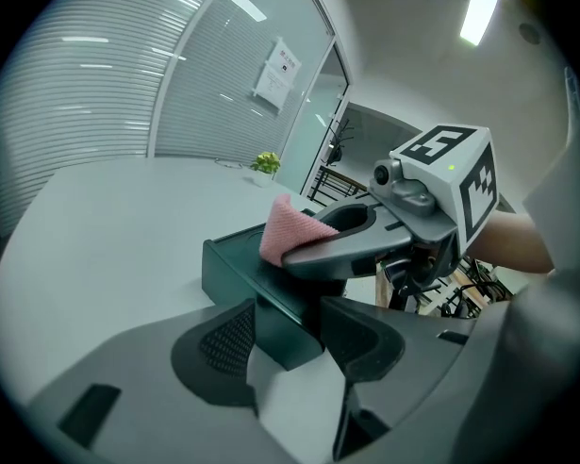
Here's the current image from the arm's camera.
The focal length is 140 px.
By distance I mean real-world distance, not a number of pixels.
- distance between the spot at pixel column 253, row 321 and the spot at pixel column 364, row 220: 4.9 inches
- camera distance the spot at pixel column 254, row 244 minus the spot at pixel column 276, row 222: 1.8 inches
- further back: the spot at pixel column 270, row 240 or the spot at pixel column 219, row 294: the spot at pixel column 219, row 294
- the spot at pixel column 364, row 220 camera distance: 4.9 inches
- the spot at pixel column 389, row 257 z distance from camera: 3.8 inches
- the spot at pixel column 253, row 321 depth estimate: 3.6 inches
- est. distance the spot at pixel column 270, row 240 to the spot at pixel column 254, row 244: 1.7 inches
